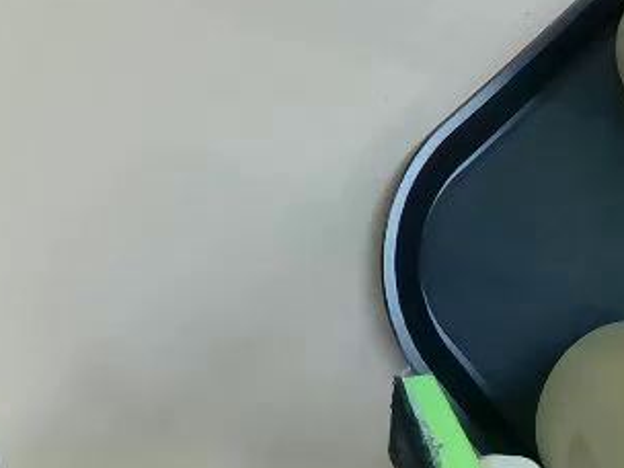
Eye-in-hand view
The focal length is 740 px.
Check whether the distance from the camera to point x=120, y=13 is below 100 millimeters. -> no
If you measured straight from point x=352, y=17 to point x=196, y=52 with a ruler, what would you get? -> Roughly 56 millimeters.
How far from point x=120, y=13 is point x=499, y=13? -> Around 137 millimeters, point to point.
Distance between point x=313, y=87 and point x=345, y=191 please -> Around 38 millimeters, point to point.
100 millimeters: is point x=579, y=15 farther than that from the camera? -> yes
how far away is point x=352, y=17 from the camera in this shot -> 254 millimeters.
Tell me the distance between the camera and point x=313, y=87. -> Close to 252 millimeters.
